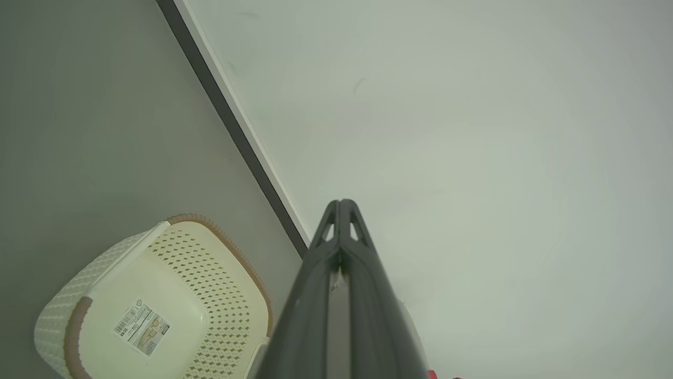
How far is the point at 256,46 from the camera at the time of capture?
1.693 ft

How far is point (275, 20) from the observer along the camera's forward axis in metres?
0.49

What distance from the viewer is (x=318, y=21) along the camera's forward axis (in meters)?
0.47
